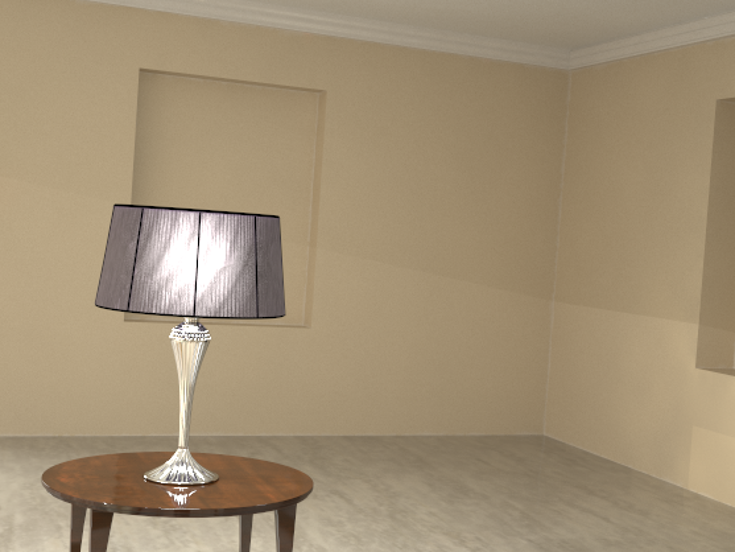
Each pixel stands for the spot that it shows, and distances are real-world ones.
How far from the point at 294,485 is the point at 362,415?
12.3 ft

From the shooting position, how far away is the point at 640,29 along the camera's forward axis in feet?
20.5

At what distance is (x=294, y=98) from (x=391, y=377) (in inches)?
66.5

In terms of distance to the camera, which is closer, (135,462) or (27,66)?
(135,462)

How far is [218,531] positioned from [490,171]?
3218 mm

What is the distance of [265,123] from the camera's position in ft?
21.7

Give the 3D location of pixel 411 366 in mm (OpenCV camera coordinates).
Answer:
(257, 529, 6834)

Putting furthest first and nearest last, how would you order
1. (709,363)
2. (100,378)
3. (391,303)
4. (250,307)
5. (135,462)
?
(391,303)
(100,378)
(709,363)
(135,462)
(250,307)

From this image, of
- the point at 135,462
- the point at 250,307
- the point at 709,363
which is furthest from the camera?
the point at 709,363

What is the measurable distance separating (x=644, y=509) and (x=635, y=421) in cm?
102

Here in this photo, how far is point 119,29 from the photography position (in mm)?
6169

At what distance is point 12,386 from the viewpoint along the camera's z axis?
240 inches

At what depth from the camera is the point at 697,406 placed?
18.7 ft

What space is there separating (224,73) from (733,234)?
9.23ft

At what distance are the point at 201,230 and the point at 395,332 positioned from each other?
13.3ft

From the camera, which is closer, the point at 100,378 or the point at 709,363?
the point at 709,363

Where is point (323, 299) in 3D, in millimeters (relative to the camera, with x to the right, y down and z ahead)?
(-243, 131, 6631)

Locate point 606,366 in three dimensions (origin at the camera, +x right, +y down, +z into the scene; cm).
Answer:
(135, 51, 652)

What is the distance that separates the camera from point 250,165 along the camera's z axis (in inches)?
259

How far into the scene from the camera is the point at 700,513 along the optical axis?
17.2ft

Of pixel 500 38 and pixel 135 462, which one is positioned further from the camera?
pixel 500 38

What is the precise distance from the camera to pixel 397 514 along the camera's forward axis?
4886 millimetres

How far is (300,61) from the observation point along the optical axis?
650 cm
